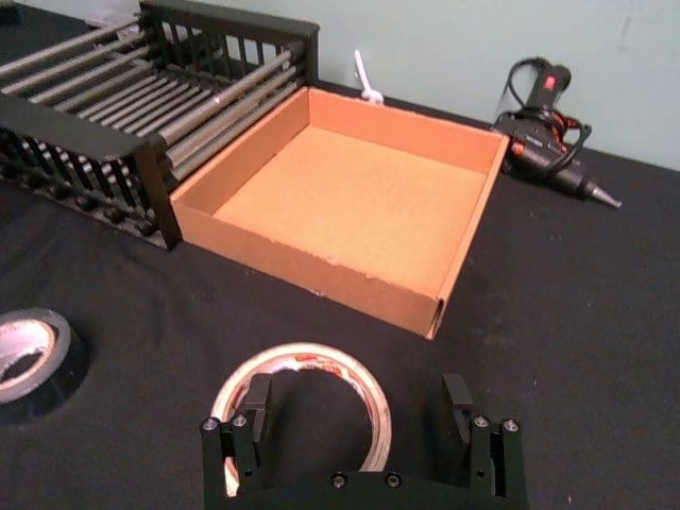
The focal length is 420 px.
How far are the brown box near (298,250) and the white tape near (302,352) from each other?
roughly 6 cm
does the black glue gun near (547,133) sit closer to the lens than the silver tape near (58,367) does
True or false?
False
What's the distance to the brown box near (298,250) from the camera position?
Approximately 26 cm.
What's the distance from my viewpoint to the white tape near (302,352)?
I'd say 24 cm.
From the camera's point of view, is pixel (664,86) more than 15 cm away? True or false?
True
